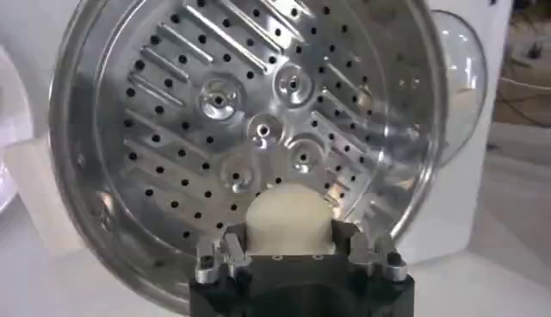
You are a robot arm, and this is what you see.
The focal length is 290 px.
Give me the depth of point (208, 41). Tell me briefly. Answer: The distance between the lens and point (208, 41) is 242 mm.
Give me the direct distance from point (231, 158) to point (476, 270). Tell me briefly. Answer: The actual distance between point (231, 158) and point (476, 270) is close to 596 mm.
How far would I have to move to get from point (378, 82) to point (214, 194) in a straight line? Tell me briefly. Answer: Measured in 3D, the distance from point (378, 82) to point (214, 194) is 208 mm.
Point (105, 205) vs point (214, 194): is the first one farther from the camera? Reply YES or NO. Answer: NO
Which of the two, point (140, 176) or point (378, 82), is further from the camera? Tell me briefly. Answer: As for point (140, 176) and point (378, 82), the farther away is point (378, 82).
